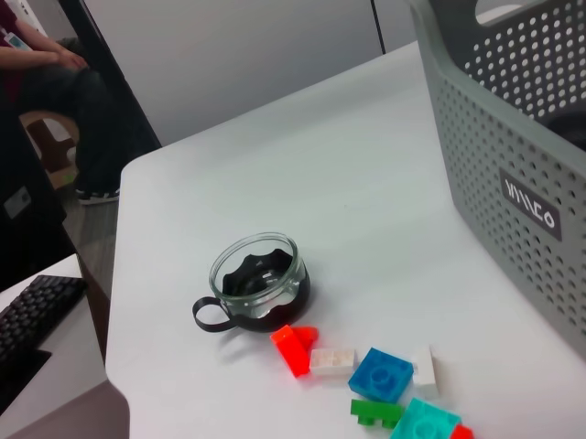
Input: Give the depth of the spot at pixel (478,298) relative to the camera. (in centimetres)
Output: 39.7
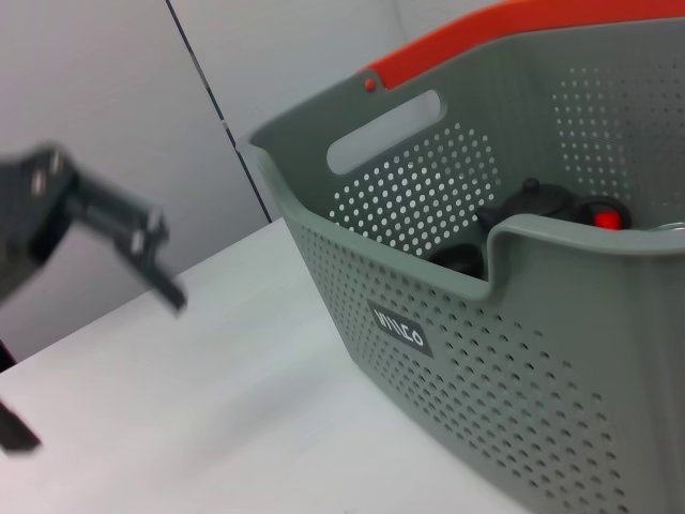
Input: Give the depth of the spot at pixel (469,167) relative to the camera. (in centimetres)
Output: 54.4
